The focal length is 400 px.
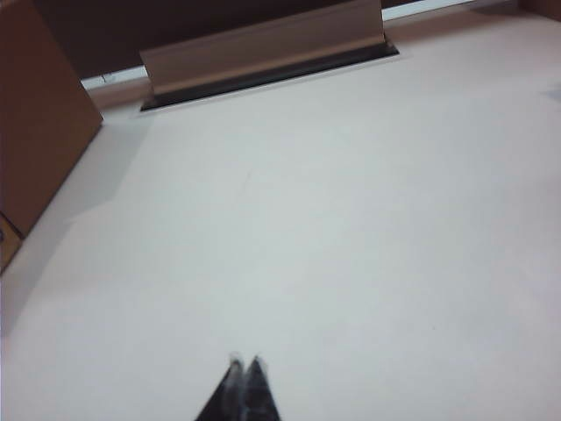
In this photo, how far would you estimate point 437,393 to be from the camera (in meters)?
0.21

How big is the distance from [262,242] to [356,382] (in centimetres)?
13.6

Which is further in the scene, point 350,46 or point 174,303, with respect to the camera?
point 350,46

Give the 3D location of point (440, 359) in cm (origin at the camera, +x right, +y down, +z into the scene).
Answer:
(8.7, 8.4, 22.4)

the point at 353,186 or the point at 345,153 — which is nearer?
the point at 353,186

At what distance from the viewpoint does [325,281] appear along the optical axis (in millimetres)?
281

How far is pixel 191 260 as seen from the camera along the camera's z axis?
1.067 ft

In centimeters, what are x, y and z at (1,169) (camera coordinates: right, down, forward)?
(-26.8, -3.7, 37.7)

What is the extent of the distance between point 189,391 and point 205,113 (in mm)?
381

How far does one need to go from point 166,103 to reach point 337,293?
1.412 ft

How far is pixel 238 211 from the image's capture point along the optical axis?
360 millimetres

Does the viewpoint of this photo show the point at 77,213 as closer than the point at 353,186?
No

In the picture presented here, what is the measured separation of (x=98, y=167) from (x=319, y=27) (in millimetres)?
377

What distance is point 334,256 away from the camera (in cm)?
29.7

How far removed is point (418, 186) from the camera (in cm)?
33.7

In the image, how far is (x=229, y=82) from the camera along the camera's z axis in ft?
1.97

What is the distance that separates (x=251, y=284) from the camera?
292 millimetres
